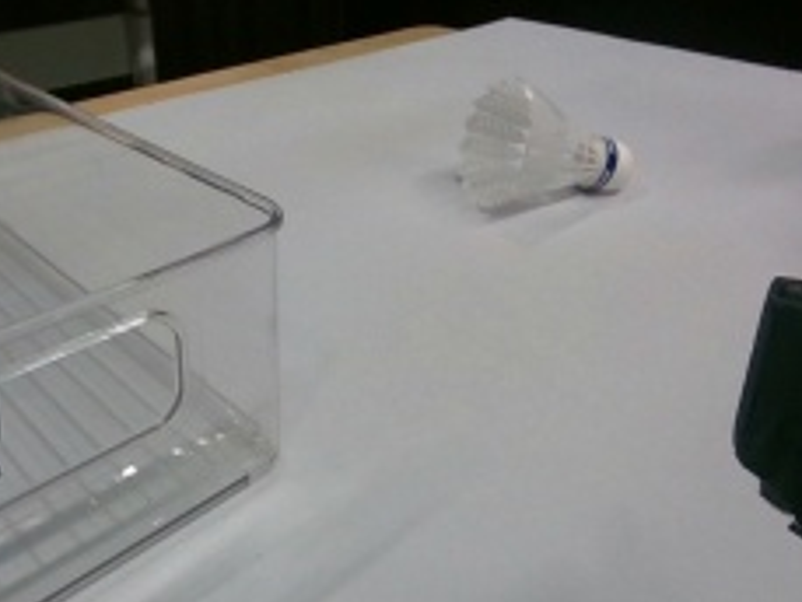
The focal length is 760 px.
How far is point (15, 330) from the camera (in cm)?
14.3
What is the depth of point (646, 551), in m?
0.191
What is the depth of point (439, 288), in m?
0.302
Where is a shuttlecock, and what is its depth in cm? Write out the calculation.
Location: (537, 148)
Opposite edges: (460, 145), (625, 145)
Apparent size = 625 - 460 = 165 px
True size: about 8.2 cm
Depth = focal length * true size / apparent size = 760 * 8.2 / 165 = 37.8 cm
